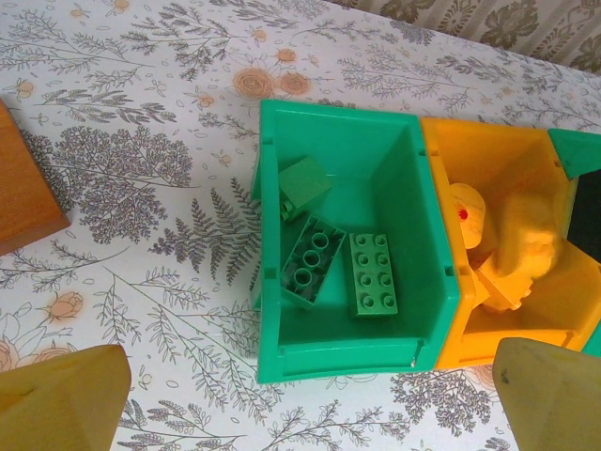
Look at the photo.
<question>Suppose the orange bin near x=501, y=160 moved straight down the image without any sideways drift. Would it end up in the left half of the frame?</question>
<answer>no</answer>
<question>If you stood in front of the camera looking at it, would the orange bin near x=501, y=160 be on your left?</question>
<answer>yes</answer>
